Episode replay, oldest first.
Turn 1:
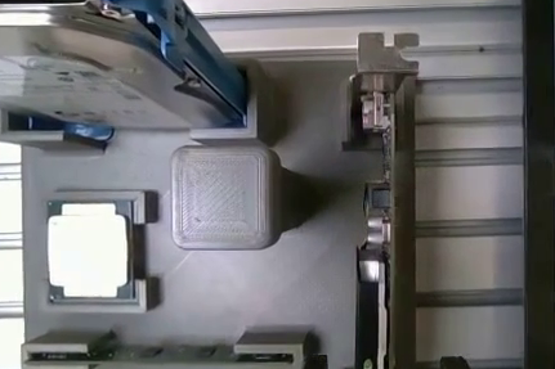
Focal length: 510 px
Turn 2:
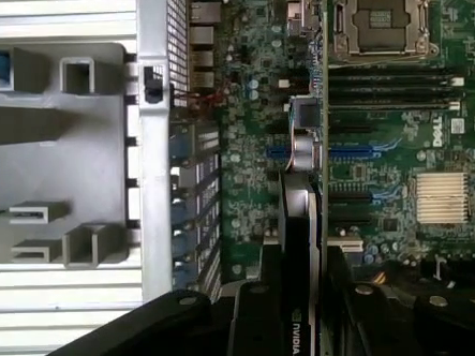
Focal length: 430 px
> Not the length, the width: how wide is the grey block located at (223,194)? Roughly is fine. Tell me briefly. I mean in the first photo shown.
The true width of the grey block located at (223,194) is 30 millimetres.
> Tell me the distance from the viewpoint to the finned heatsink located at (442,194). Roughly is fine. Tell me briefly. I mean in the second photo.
Looking through the camera, the finned heatsink located at (442,194) is about 370 millimetres away.
